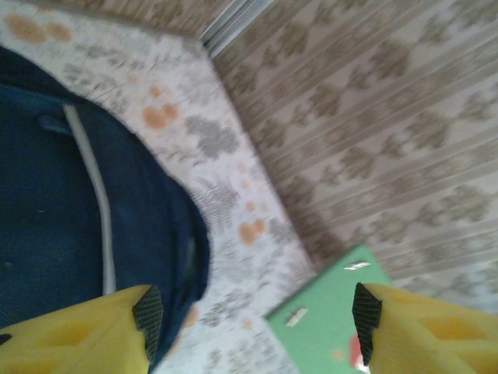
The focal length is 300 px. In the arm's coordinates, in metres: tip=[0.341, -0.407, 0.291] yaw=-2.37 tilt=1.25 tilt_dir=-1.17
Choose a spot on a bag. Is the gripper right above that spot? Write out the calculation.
Bag: pixel (96, 221)
Spot straight below the gripper: (14, 368)
Offset right in the image ≈ -0.001 m
Offset up in the image ≈ 0.101 m
Image right, in the arm's axes = (cos(yaw), sin(yaw)) = (cos(-2.37), sin(-2.37)) = (-0.717, -0.697)
Image up, in the arm's axes = (-sin(yaw), cos(yaw)) = (0.697, -0.717)
Move = offset right · image right + offset up · image up = -0.001 · (-0.717, -0.697) + 0.101 · (0.697, -0.717) = (0.071, -0.072) m
New position = tip + move = (0.341, -0.407) + (0.071, -0.072) = (0.412, -0.479) m
Distance to move = √(0.071² + (-0.072)²) = 0.101 m
Lined up (within 0.02 m)? 0.101 ≥ 0.02, so no
